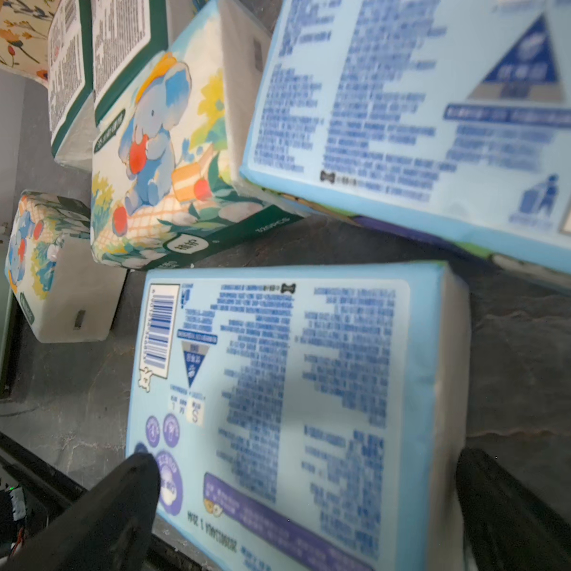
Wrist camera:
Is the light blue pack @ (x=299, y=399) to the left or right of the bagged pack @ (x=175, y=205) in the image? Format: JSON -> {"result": "right"}
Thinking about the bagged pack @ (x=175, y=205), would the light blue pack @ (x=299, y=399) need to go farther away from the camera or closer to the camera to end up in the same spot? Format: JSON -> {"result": "farther"}
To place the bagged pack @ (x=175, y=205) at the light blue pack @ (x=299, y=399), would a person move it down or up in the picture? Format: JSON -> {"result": "down"}
